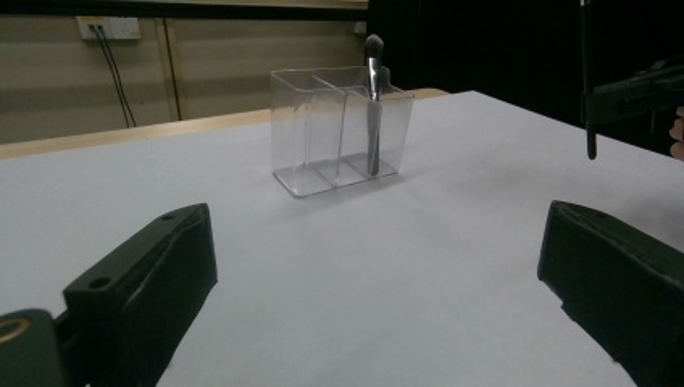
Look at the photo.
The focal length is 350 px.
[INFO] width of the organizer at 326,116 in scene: 131 millimetres
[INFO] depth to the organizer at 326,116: 291 millimetres
